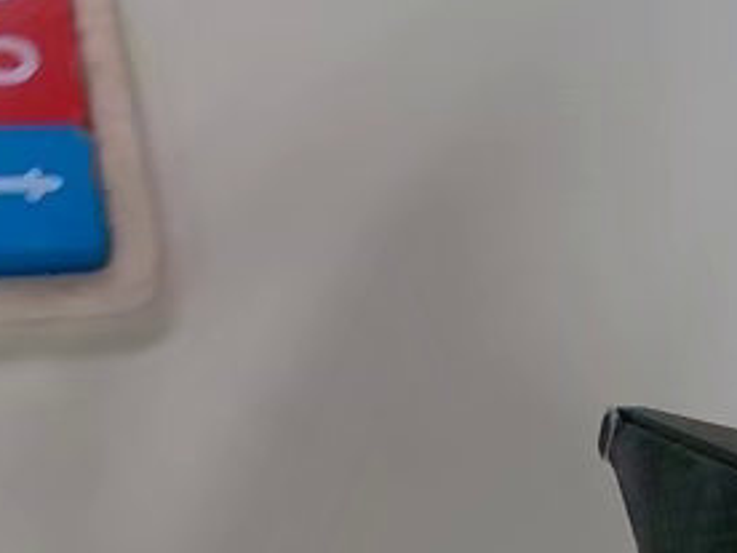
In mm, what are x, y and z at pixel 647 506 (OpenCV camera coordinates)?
(25, 21, 101)

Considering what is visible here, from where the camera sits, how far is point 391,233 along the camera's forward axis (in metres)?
0.219

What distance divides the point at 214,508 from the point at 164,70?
0.343 feet

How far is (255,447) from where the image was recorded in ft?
0.599

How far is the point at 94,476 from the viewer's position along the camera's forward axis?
0.565 ft

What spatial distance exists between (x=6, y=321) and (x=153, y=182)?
0.044 meters

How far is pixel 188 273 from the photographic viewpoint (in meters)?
0.202

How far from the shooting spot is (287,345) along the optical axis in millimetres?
197

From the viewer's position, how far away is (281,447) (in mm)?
184

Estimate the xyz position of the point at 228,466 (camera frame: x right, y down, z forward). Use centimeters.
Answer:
(-2.4, 3.3, 17.9)

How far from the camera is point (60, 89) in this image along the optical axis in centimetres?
21.6

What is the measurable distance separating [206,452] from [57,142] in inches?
2.84

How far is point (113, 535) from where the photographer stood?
167 mm

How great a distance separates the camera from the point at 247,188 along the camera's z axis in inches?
8.56

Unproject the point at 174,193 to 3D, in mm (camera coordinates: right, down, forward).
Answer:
(-39, -17, 212)
